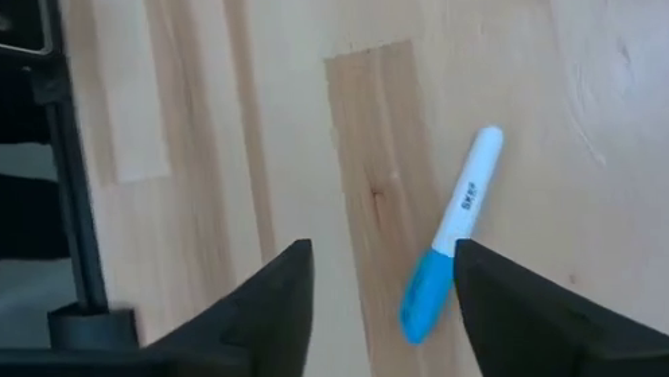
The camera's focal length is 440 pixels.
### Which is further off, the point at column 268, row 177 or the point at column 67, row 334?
point at column 67, row 334

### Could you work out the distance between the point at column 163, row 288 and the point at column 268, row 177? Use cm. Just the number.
8.1

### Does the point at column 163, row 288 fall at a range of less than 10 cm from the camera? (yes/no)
no

